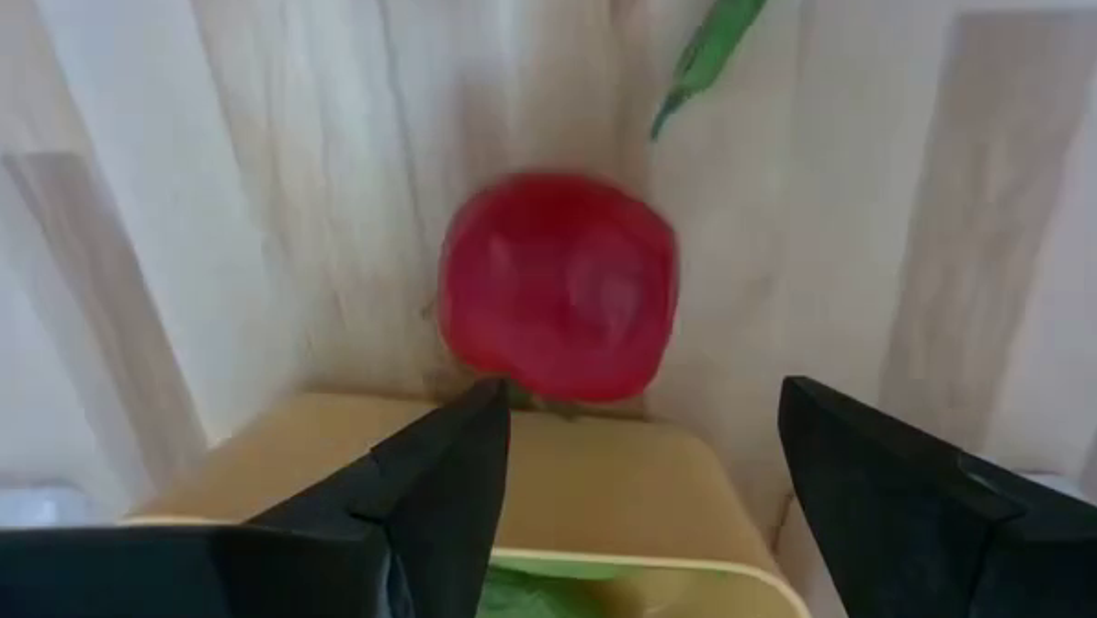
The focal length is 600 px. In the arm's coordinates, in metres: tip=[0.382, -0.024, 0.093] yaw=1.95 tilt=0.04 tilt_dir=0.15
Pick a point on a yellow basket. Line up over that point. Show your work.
Yellow basket: pixel (623, 506)
Spot straight below the gripper: (630, 297)
Offset right in the picture ≈ -0.002 m
Offset up in the picture ≈ -0.061 m
Picture right, in the arm's axes = (cos(yaw), sin(yaw)) = (cos(1.95), sin(1.95)) = (-0.370, 0.929)
Picture up, in the arm's axes = (-sin(yaw), cos(yaw)) = (-0.929, -0.370)
Move = offset right × picture right + offset up × picture up = -0.002 × (-0.370, 0.929) + (-0.061) × (-0.929, -0.370) = (0.057, 0.021) m
Goal = tip + move = (0.382, -0.024) + (0.057, 0.021) = (0.439, -0.003) m
Length of the move = √(0.057² + 0.021²) = 0.061 m
Lined up already (within 0.02 m)? 0.061 ≥ 0.02, so no
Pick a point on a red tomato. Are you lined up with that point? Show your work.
Red tomato: pixel (561, 252)
Spot straight below the gripper: (630, 297)
Offset right in the picture ≈ -0.019 m
Offset up in the picture ≈ 0.012 m
Picture right, in the arm's axes = (cos(yaw), sin(yaw)) = (cos(1.95), sin(1.95)) = (-0.370, 0.929)
Picture up, in the arm's axes = (-sin(yaw), cos(yaw)) = (-0.929, -0.370)
Move = offset right × picture right + offset up × picture up = -0.019 × (-0.370, 0.929) + 0.012 × (-0.929, -0.370) = (-0.004, -0.022) m
Goal = tip + move = (0.382, -0.024) + (-0.004, -0.022) = (0.378, -0.046) m
Length of the move = √((-0.004)² + (-0.022)²) = 0.022 m
Lined up (within 0.02 m)? 0.022 ≥ 0.02, so no
